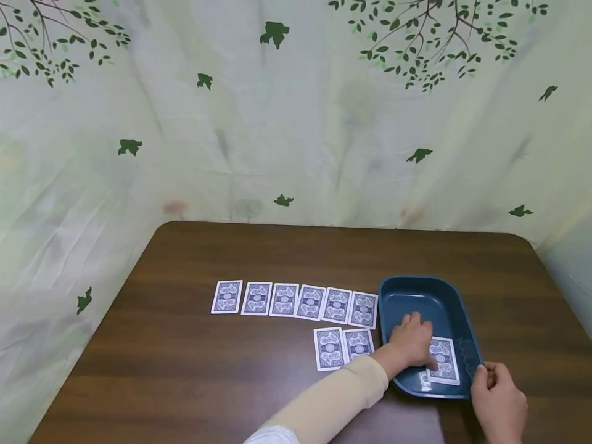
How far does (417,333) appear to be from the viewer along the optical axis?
19.75 inches

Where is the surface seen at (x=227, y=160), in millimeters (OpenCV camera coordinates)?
(-150, -152, 666)

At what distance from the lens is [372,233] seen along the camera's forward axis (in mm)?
809

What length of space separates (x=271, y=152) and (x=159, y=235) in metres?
0.429

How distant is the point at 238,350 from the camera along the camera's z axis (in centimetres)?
58.0

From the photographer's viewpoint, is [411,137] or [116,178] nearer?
[411,137]

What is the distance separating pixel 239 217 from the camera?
816mm

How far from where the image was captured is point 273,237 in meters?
0.824

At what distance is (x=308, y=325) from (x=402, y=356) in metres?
0.213

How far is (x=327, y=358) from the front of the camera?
1.838ft

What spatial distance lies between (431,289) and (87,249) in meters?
0.669

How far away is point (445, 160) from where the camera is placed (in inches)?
24.68

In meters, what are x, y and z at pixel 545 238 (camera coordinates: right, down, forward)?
(0.657, 0.049, 0.733)

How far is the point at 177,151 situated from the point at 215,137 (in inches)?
3.91

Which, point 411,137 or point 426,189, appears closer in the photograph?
point 411,137

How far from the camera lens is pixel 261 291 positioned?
0.674 meters

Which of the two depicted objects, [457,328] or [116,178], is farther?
[116,178]

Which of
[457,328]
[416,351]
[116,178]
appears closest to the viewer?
[416,351]

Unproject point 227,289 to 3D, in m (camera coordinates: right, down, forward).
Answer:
(-0.154, 0.170, 0.682)

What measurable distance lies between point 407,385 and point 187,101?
0.683 m

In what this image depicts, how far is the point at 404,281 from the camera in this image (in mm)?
586

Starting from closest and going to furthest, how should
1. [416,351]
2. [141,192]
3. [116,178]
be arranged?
[416,351]
[116,178]
[141,192]

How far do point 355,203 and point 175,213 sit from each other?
48.1 cm
